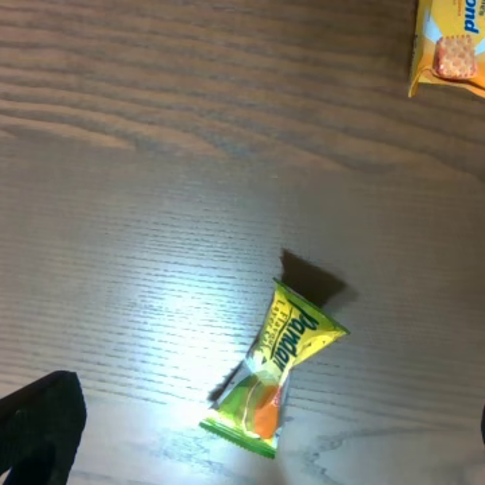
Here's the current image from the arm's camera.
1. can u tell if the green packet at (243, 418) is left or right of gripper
Left.
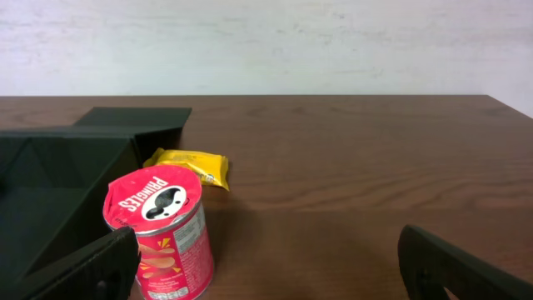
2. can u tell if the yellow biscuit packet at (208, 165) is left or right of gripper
Left.
